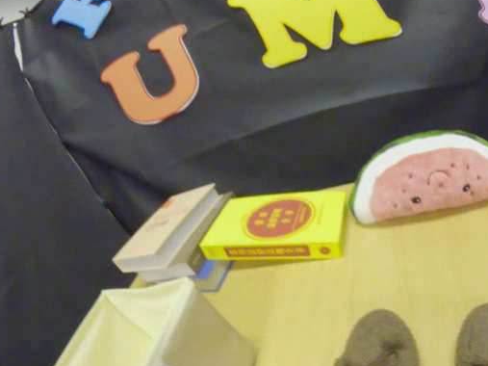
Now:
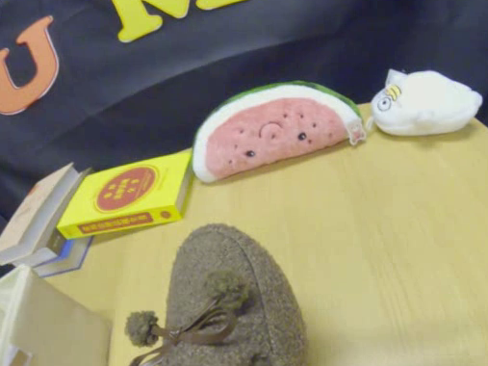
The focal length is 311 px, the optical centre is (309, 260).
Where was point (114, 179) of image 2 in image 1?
[264, 207]
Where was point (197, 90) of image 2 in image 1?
[342, 125]
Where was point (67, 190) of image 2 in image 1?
[209, 210]
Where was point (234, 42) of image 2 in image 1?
[383, 83]
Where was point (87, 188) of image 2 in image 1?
[232, 211]
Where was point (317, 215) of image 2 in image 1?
[487, 266]
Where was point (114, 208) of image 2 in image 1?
[267, 236]
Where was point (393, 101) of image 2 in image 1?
out of view
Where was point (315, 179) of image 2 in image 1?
[479, 231]
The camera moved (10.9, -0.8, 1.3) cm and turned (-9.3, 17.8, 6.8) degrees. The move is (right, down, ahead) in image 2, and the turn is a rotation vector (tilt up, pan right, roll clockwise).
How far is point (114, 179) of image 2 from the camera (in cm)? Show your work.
Same point in image 1: (264, 207)
Lens distortion: too large to triangulate
Estimated depth ≈ 53.6 cm
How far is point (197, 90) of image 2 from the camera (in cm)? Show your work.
Same point in image 1: (342, 125)
Lens distortion: too large to triangulate
Estimated depth ≈ 63.7 cm
